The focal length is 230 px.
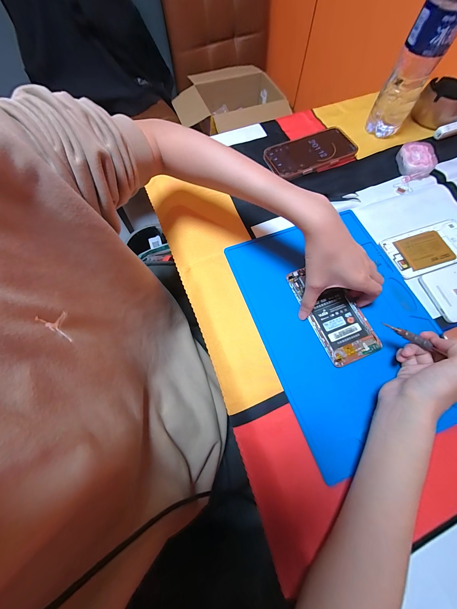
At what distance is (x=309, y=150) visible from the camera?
1.423ft

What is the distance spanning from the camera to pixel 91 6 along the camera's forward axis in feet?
2.62

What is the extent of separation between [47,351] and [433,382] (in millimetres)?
345

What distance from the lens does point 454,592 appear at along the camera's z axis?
0.21m

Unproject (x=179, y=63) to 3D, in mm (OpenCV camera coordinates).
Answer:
(-200, -992, 948)

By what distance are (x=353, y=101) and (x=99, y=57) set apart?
1028 mm

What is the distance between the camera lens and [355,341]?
298mm

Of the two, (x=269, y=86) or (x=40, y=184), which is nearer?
(x=40, y=184)

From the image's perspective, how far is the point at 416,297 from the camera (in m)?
0.33

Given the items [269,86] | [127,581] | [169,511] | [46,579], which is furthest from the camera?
[269,86]

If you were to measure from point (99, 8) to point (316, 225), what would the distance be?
4.080 feet

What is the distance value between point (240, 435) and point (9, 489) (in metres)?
0.21

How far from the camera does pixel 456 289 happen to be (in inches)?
12.81

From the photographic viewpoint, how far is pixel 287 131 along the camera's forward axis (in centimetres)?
47.0

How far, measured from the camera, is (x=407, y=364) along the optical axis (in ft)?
0.92

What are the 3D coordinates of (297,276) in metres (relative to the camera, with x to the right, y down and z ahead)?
(0.100, -0.041, 0.333)

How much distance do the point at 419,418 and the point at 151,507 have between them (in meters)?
0.30

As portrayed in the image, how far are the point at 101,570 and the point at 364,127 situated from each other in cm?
74.9

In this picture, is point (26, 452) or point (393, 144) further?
point (393, 144)

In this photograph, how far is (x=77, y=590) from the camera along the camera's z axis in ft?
0.54

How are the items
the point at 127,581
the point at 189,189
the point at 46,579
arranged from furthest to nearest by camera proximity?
the point at 189,189, the point at 127,581, the point at 46,579

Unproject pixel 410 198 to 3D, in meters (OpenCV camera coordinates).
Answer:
(0.316, -0.184, 0.400)

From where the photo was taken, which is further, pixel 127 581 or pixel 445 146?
pixel 445 146
